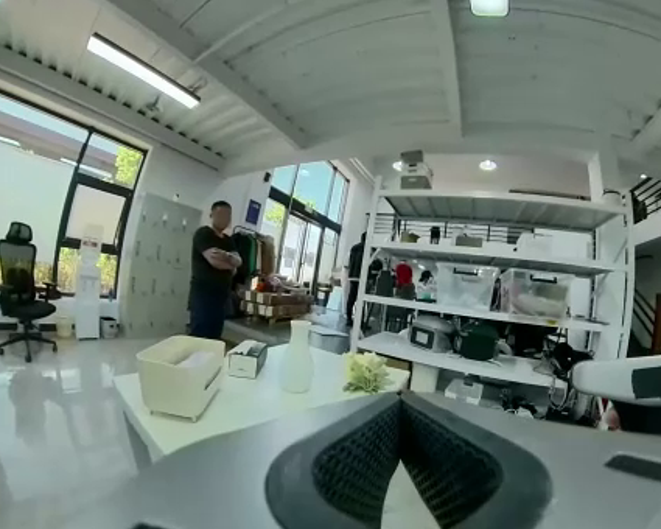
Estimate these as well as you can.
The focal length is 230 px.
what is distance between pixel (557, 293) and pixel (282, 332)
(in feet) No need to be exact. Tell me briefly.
The distance is about 10 ft.
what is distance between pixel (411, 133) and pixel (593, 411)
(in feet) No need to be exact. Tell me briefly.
The distance is about 11 ft.
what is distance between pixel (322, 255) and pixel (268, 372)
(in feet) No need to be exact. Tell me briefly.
The distance is about 20 ft.
